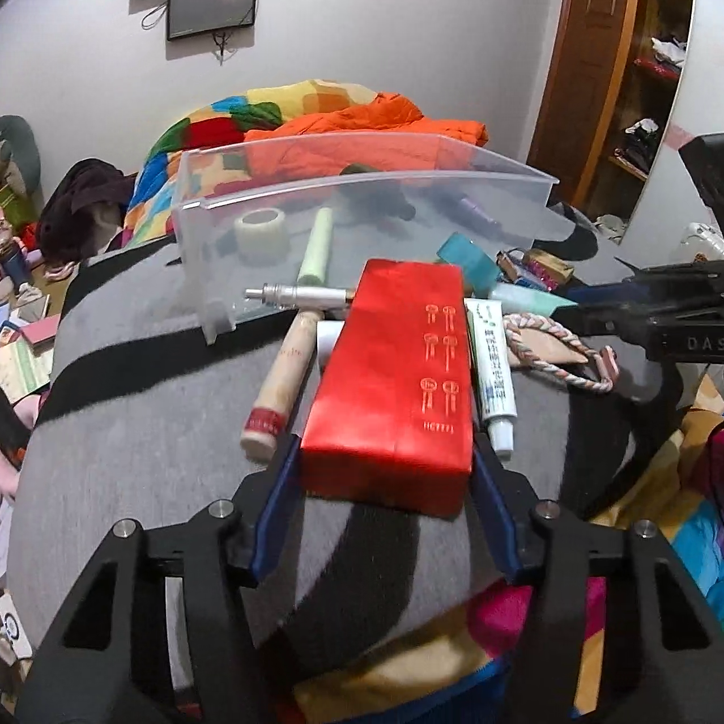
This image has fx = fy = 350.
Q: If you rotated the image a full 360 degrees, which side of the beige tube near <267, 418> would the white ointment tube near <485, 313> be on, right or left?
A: right
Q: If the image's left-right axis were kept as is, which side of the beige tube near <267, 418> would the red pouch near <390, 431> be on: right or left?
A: right
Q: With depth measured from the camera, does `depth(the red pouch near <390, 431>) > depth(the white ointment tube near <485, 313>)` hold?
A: no
